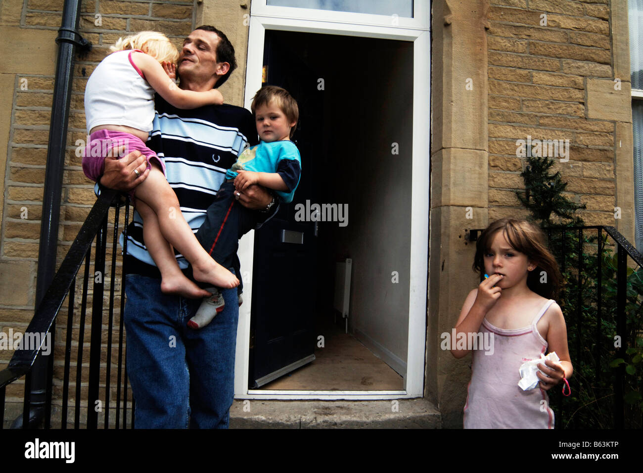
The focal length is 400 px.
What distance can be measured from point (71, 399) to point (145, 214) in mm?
2079

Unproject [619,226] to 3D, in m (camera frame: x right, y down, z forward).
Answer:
(2.31, -0.07, 3.12)

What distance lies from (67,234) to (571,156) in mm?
3763

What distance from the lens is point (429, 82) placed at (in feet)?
10.2

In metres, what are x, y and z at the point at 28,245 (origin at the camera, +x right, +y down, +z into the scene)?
(-2.02, 0.06, 2.78)

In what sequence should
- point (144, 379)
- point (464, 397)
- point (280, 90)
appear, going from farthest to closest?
1. point (464, 397)
2. point (280, 90)
3. point (144, 379)

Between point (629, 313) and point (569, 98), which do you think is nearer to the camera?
point (629, 313)

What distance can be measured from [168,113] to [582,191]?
10.0 feet

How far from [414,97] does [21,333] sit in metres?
3.28

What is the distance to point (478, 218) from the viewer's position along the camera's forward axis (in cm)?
286

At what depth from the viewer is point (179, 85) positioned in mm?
1577

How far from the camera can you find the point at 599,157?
10.3 ft

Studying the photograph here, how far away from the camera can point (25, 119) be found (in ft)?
9.30

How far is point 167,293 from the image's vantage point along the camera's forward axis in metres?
1.32

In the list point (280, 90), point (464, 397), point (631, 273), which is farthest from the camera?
point (464, 397)

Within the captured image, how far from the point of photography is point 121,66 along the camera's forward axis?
1.36m

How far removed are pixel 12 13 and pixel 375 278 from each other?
152 inches

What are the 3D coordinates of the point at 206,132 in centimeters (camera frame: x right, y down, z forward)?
(-41, -37, 143)

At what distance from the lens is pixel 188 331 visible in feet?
4.48

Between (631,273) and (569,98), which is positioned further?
(569,98)

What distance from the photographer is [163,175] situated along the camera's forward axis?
137 centimetres
